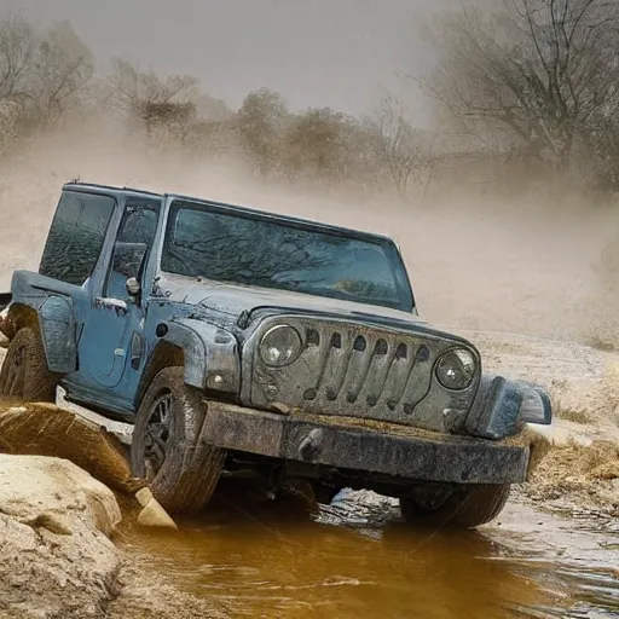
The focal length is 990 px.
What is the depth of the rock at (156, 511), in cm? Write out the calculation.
Edge pixels: (142, 487), (174, 529)
Actual size ≈ 25.0 cm
Apparent size = sqrt((174 - 142)^2 + (529 - 487)^2) = 53 px
Distance = focal length * actual size / apparent size = 990 * 25.0 / 53 = 467.0 cm
